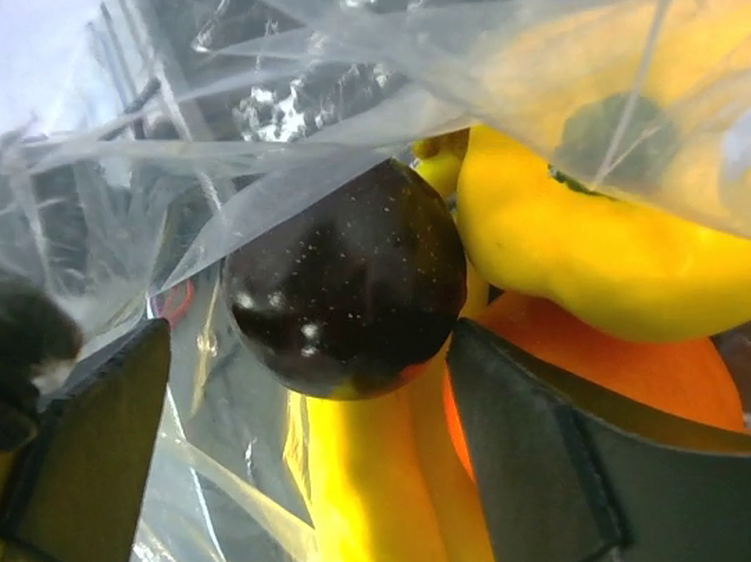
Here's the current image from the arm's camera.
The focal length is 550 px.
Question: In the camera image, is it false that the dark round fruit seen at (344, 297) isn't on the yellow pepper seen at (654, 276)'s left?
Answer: yes

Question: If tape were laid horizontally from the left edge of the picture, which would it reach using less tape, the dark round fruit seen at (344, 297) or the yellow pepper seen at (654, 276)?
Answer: the dark round fruit

